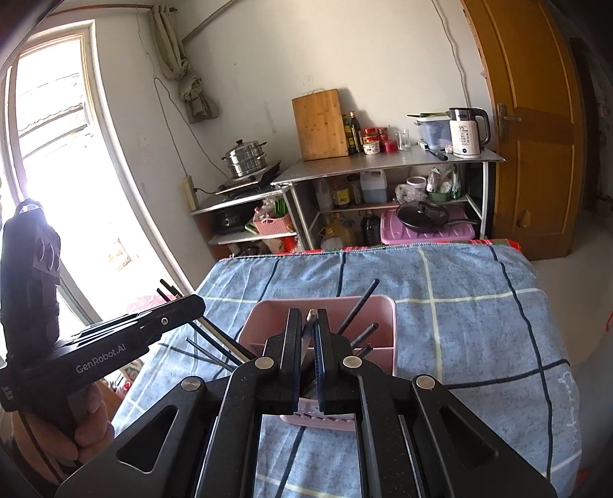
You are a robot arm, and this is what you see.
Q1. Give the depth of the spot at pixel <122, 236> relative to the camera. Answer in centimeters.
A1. Its depth is about 300.8cm.

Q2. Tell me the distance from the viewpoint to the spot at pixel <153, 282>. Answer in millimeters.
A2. The depth is 2290mm.

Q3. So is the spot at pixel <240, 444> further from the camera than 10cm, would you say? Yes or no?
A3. no

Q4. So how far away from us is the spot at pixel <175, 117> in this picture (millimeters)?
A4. Roughly 1218mm.

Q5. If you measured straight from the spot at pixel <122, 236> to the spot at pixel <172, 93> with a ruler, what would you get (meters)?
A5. Looks like 2.894m.

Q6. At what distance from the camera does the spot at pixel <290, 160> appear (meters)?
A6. It's 1.554m away.

